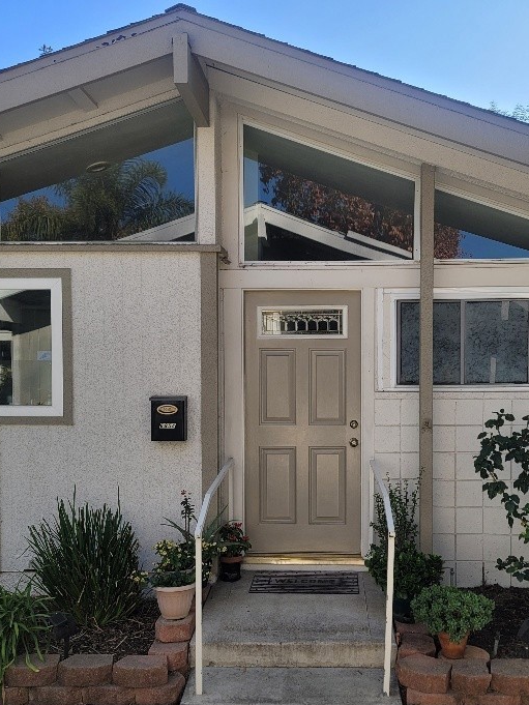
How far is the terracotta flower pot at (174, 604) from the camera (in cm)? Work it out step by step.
Endpoints: (154, 593), (195, 593)
Real size ≈ 25.5 cm
Apparent size = 195 - 154 = 41 px
Focal length ≈ 650 px
Depth = focal length * real size / apparent size = 650 * 25.5 / 41 = 404.3 cm
